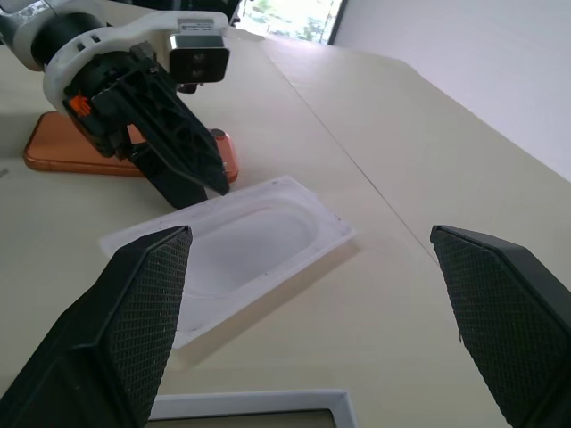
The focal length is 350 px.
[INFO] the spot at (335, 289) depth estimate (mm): 244
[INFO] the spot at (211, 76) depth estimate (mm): 241
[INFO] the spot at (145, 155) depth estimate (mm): 243
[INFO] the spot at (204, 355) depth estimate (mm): 188
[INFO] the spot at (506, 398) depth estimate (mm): 69
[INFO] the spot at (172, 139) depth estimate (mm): 199
